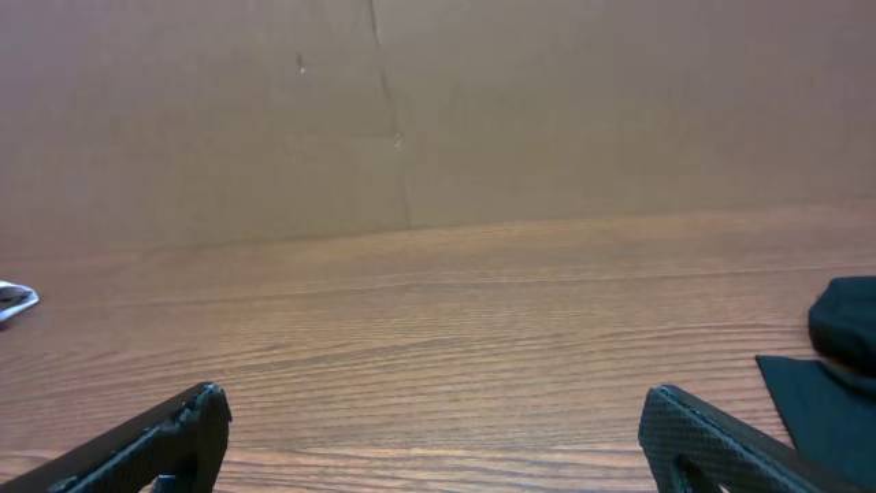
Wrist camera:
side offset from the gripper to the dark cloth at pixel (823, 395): Right: 10 in.
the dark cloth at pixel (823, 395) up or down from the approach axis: Down.
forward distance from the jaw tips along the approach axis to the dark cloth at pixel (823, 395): 6 in.
